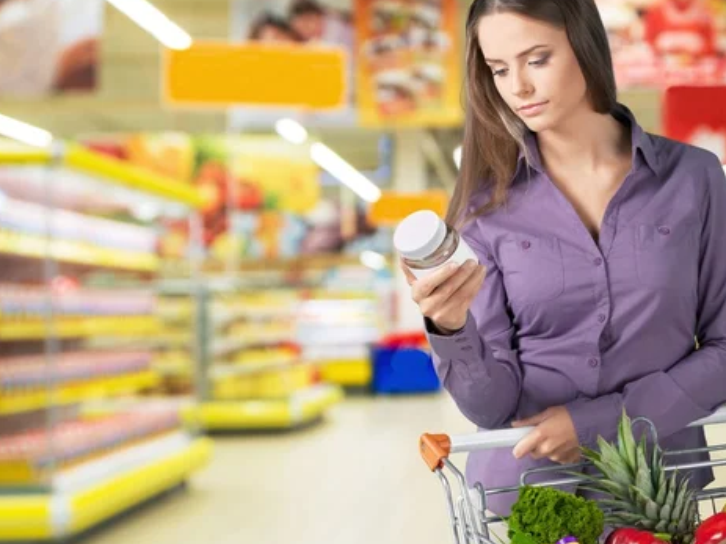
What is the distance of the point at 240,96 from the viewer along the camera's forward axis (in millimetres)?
6678

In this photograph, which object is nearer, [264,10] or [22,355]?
[22,355]

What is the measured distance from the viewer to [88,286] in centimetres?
773

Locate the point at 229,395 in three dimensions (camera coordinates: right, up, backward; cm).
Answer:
(-152, -141, -1274)

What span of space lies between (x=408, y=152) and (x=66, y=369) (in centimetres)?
1324

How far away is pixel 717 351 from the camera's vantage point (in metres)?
1.57

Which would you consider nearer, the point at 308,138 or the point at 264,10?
the point at 264,10

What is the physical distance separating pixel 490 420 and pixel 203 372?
11.1 m

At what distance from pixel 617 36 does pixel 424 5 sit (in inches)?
55.6

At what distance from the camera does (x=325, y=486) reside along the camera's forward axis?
8.54 meters

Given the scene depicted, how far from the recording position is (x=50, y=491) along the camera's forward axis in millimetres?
6268

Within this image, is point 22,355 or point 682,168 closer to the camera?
point 682,168

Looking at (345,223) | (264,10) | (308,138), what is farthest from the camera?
(345,223)

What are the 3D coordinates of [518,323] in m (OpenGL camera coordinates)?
(0.23, -0.08, -1.65)

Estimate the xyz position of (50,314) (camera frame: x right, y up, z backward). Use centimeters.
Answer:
(-185, -25, -664)

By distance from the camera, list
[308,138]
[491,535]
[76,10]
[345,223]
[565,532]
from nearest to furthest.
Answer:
[565,532] < [491,535] < [76,10] < [308,138] < [345,223]

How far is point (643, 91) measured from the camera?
11899mm

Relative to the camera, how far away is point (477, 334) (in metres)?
1.49

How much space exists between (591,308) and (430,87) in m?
6.86

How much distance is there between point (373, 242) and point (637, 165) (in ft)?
66.5

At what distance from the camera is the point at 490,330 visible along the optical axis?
1.64 metres

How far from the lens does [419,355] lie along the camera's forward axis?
18.2 metres

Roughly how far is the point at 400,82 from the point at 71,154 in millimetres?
2829
